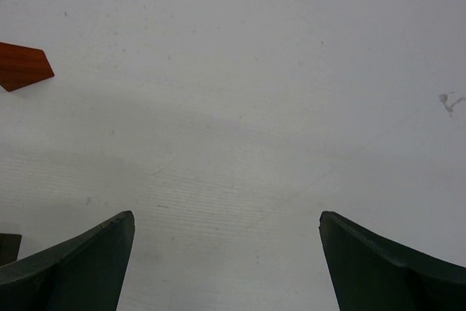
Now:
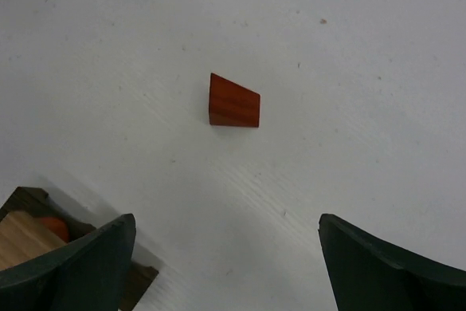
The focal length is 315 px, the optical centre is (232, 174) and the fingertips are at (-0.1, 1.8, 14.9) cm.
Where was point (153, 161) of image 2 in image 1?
out of view
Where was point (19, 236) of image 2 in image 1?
out of view
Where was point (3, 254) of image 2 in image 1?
out of view
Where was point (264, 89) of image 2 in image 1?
[42, 44]
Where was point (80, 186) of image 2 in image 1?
out of view
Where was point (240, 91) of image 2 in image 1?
[12, 48]
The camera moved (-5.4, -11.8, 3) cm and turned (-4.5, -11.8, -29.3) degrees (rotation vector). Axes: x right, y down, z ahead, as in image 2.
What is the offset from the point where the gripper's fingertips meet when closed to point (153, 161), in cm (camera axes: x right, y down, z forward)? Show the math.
Match in image 1: out of view, so can't triangulate
Estimated depth ~ 25.2 cm
Right of the camera = (x - centre x) * depth / focal length = (153 - 232) * 25.2 / 315 = -6.3 cm
Down from the camera = (y - centre y) * depth / focal length = (161 - 174) * 25.2 / 315 = -1.0 cm
From the fingertips = (right, down, depth) - fingertips = (-6.3, -1.0, 25.2) - (-0.1, 1.8, 14.9) = (-6.2, -2.8, 10.3) cm
If I closed now, would that point be between the fingertips? no
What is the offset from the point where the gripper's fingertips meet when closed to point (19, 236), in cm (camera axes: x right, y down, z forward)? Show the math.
Match in image 1: out of view, so can't triangulate
Estimated depth ~ 18.1 cm
Right of the camera ~ -12.5 cm
Down from the camera ~ 3.6 cm
From the fingertips = (right, down, depth) - fingertips = (-12.5, 3.6, 18.1) - (-0.1, 1.8, 14.9) = (-12.4, 1.8, 3.2) cm
If I closed now, would that point be between the fingertips? no
